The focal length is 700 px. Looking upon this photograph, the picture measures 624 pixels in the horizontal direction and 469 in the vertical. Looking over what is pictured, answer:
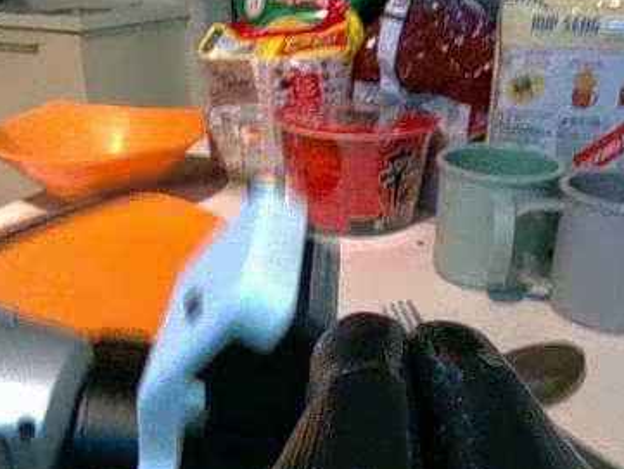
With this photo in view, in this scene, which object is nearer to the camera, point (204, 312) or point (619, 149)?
point (204, 312)

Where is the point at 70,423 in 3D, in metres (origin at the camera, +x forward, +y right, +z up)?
(0.186, -0.066, -0.051)

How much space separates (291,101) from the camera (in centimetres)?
63.3

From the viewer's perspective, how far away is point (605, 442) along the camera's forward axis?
0.302 meters

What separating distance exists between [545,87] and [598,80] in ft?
0.113

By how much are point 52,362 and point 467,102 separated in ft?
1.416

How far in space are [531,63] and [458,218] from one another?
118 mm

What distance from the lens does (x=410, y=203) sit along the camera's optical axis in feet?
1.797

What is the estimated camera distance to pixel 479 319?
16.34 inches

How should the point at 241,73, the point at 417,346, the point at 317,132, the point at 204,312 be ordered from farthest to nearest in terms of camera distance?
the point at 241,73 > the point at 317,132 > the point at 204,312 > the point at 417,346

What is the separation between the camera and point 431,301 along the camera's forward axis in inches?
17.26

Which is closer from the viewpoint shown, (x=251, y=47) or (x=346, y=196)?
(x=346, y=196)

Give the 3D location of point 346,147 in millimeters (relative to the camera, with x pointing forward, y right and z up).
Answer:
(517, 25, 63)

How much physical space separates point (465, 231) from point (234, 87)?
0.975 ft

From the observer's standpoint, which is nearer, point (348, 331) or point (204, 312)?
point (348, 331)

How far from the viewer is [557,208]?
1.340ft

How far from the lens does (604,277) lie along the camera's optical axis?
388mm

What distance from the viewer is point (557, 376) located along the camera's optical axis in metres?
0.339

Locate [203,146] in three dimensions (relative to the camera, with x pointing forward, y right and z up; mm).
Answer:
(682, -106, 84)

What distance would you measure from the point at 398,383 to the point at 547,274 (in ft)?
1.258

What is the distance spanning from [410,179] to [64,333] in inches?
14.61

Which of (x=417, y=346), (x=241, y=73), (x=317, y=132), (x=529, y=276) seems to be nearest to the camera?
(x=417, y=346)

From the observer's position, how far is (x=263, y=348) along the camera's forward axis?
151 millimetres
